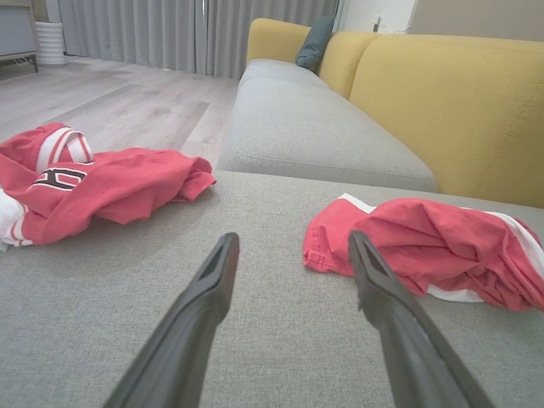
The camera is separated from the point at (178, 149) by 4.7 feet.
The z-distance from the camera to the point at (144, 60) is 11.2 feet.
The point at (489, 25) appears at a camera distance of 3.2 feet.
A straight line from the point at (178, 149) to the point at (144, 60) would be 8.7 feet long.
